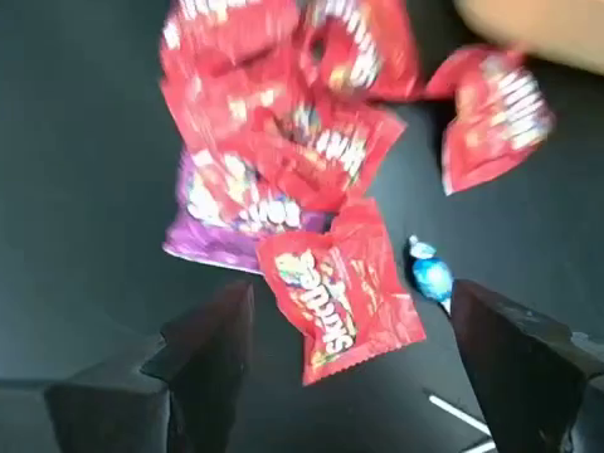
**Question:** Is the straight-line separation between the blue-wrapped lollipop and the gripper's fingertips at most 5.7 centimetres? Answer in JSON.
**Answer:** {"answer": false}

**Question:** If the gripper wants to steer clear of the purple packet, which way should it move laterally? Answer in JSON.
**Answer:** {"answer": "right"}

